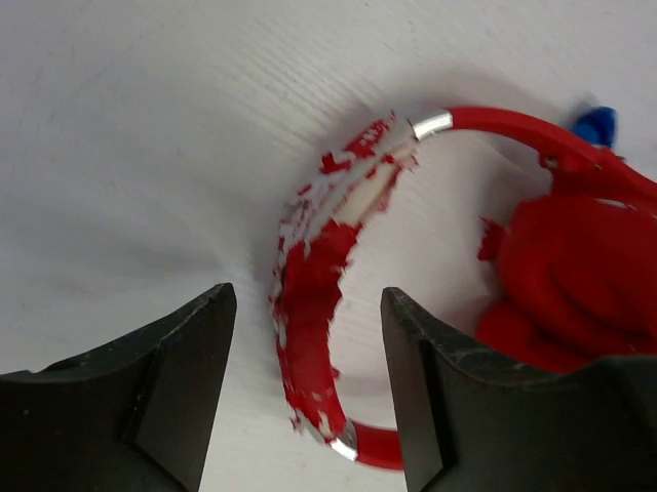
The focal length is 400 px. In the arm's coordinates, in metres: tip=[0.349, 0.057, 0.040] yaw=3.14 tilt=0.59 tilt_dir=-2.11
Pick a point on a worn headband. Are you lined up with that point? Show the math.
Worn headband: pixel (313, 292)
Where the gripper would land: (306, 295)
Error right in the picture ≈ 0.002 m
Error up in the picture ≈ 0.003 m
Picture right, in the arm's axes = (cos(yaw), sin(yaw)) = (cos(3.14), sin(3.14)) = (-1.000, 0.002)
Picture up, in the arm's axes = (-sin(yaw), cos(yaw)) = (-0.002, -1.000)
Move = error right × picture right + error up × picture up = 0.002 × (-1.000, 0.002) + 0.003 × (-0.002, -1.000) = (-0.002, -0.003) m
Goal = tip + move = (0.349, 0.057) + (-0.002, -0.003) = (0.347, 0.054) m
Length of the move = √((-0.002)² + (-0.003)²) = 0.004 m
Lined up (within 0.02 m)? 0.004 < 0.02, so yes
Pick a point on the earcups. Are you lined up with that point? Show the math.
Earcups: pixel (570, 282)
Where the gripper would land: (306, 295)
Error right in the picture ≈ 0.113 m
Error up in the picture ≈ -0.006 m, after correcting for the viewing angle (in raw pixels, the point is above the landing spot)
Picture right, in the arm's axes = (cos(yaw), sin(yaw)) = (cos(3.14), sin(3.14)) = (-1.000, 0.002)
Picture up, in the arm's axes = (-sin(yaw), cos(yaw)) = (-0.002, -1.000)
Move = error right × picture right + error up × picture up = 0.113 × (-1.000, 0.002) + (-0.006) × (-0.002, -1.000) = (-0.113, 0.006) m
Goal = tip + move = (0.349, 0.057) + (-0.113, 0.006) = (0.236, 0.063) m
Length of the move = √((-0.113)² + 0.006²) = 0.113 m
Lined up (within 0.02 m)? 0.113 ≥ 0.02, so no
